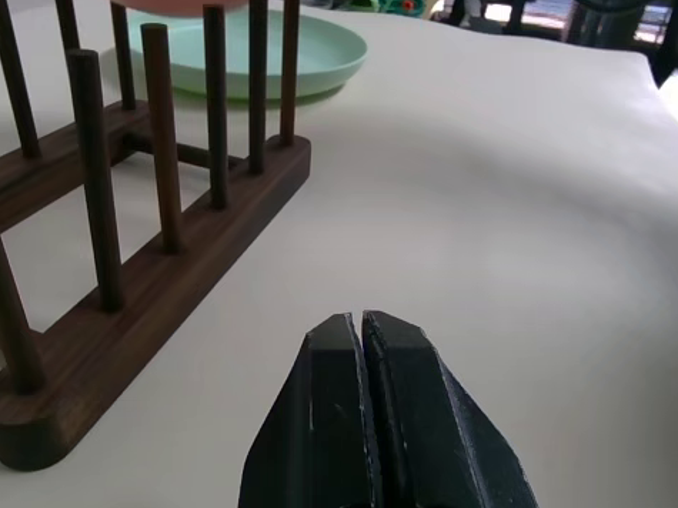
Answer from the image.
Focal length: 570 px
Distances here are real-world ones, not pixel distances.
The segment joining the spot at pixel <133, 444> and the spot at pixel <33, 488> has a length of 28 mm.
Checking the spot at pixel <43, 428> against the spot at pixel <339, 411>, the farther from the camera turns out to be the spot at pixel <43, 428>.
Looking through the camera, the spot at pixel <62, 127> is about 305 mm away.
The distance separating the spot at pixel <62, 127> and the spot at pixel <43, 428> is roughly 211 mm.
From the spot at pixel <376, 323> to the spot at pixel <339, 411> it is 24 mm.
